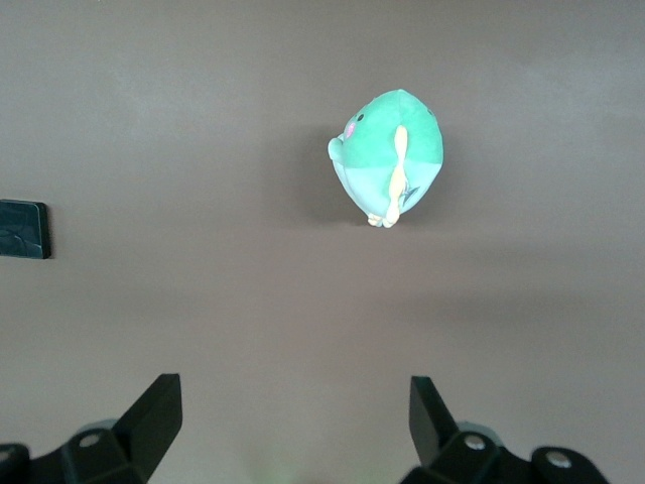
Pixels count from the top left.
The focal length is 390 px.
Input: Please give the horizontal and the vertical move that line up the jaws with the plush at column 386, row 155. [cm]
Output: right 7.1 and up 11.8
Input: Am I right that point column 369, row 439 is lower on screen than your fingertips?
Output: yes
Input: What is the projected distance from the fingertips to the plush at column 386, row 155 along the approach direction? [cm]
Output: 22.0
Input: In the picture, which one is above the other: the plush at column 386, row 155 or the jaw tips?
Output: the plush at column 386, row 155
